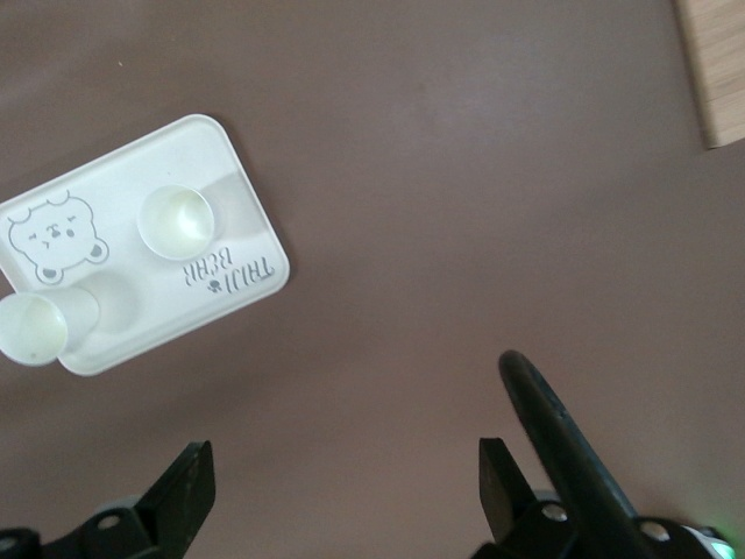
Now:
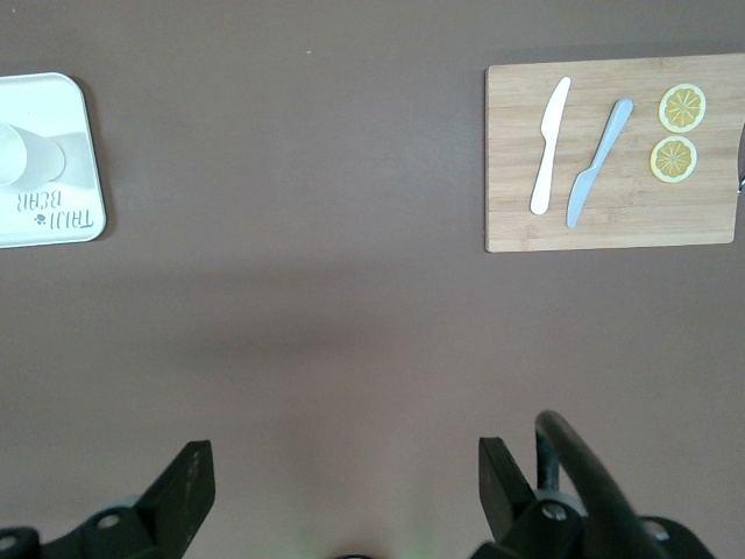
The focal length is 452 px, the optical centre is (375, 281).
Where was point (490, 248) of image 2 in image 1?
[718, 142]
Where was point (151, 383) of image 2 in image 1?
[387, 420]
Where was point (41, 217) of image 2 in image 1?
[214, 283]
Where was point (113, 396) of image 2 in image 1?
[349, 449]
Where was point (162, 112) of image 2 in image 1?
[315, 118]
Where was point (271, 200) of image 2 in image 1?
[464, 175]
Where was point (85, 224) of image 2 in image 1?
[265, 274]
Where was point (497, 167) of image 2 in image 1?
[709, 47]
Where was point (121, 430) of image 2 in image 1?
[367, 481]
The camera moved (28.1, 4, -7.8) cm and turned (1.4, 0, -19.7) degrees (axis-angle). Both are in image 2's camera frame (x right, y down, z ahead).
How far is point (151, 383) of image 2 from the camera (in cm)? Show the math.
Same point in image 1: (387, 420)
Lens distortion: small
Without the rotation = (387, 420) rotated by (-1.4, 0, 19.7) degrees = (337, 428)
Shift in x = 337 - 151 = 186 px
Pixels from centre = 337 - 375 = -38 px
Depth = (focal length · move right - pixels from centre · move ahead) / shift = (452 · 28.1 - (-38) · (-7.8)) / 186 = (12701.2 - 296.4) / 186 = 12404.8 / 186 = 66.7 cm
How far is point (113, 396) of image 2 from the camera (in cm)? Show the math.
Same point in image 1: (349, 449)
Lens distortion: small
Without the rotation = (349, 449) rotated by (-1.4, 0, 19.7) degrees = (291, 443)
Shift in x = 291 - 113 = 178 px
Pixels from centre = 291 - 375 = -84 px
Depth = (focal length · move right - pixels from centre · move ahead) / shift = (452 · 28.1 - (-84) · (-7.8)) / 178 = (12701.2 - 655.2) / 178 = 12046 / 178 = 67.7 cm
